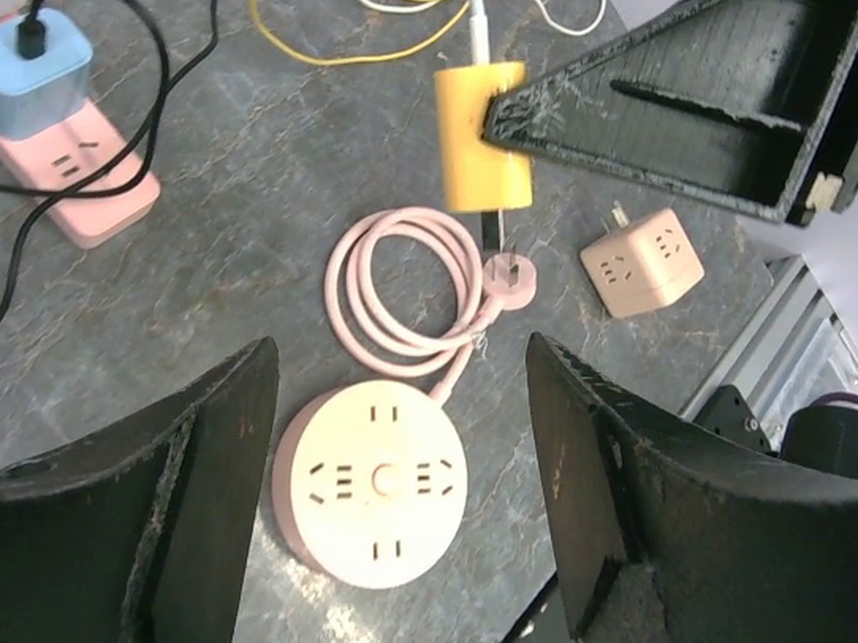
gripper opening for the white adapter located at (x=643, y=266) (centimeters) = 7.3
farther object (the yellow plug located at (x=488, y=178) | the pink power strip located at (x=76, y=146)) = pink power strip
